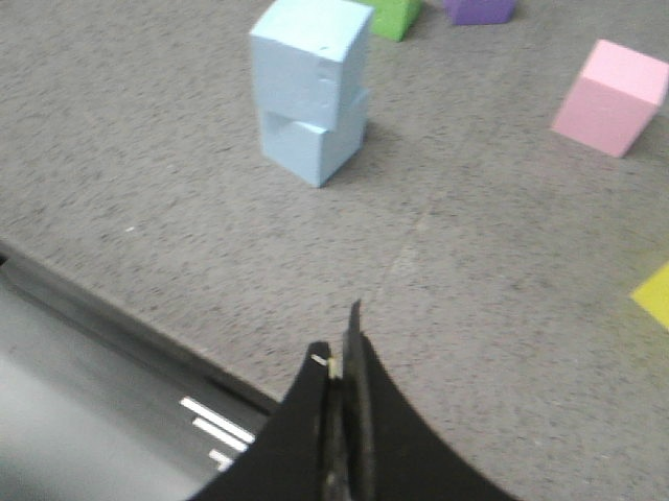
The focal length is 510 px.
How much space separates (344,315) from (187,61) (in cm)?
29.2

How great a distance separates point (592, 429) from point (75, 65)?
0.495m

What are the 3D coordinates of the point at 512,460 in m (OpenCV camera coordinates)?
(0.105, 0.129, 0.300)

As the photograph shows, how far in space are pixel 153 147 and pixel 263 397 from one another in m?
0.222

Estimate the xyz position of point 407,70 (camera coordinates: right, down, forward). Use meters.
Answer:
(0.073, -0.161, 0.496)

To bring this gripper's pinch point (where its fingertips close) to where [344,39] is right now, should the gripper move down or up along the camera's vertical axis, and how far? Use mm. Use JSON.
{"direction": "up", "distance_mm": 156}

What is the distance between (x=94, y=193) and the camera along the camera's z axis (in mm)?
387

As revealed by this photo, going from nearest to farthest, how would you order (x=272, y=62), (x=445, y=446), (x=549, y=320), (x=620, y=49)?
(x=445, y=446), (x=272, y=62), (x=549, y=320), (x=620, y=49)

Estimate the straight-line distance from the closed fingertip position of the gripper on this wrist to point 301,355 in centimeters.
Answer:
21.6

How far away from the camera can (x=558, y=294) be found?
1.197 ft

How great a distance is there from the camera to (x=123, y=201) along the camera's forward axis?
38.5cm

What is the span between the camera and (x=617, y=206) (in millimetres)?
415

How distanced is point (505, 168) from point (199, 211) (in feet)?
0.824

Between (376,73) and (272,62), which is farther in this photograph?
(376,73)

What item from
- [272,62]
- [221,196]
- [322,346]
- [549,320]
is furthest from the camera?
[221,196]

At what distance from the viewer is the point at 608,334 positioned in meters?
0.350

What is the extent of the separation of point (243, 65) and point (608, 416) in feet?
1.330

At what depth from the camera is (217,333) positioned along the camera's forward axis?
33.1cm

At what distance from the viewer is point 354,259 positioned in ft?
1.215

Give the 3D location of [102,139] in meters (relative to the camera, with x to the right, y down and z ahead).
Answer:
(-0.184, -0.080, 0.418)

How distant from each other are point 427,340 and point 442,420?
0.051 metres

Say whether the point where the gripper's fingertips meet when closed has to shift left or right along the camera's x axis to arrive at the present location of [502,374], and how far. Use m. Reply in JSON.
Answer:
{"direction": "right", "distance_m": 0.106}

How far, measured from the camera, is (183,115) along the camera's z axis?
0.440 metres

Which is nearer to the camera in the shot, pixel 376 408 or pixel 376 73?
pixel 376 408

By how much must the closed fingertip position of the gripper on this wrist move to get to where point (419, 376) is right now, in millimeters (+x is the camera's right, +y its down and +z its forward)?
(53, 55, 208)

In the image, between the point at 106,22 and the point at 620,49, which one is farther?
the point at 106,22

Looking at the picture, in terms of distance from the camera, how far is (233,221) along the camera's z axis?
38.1 centimetres
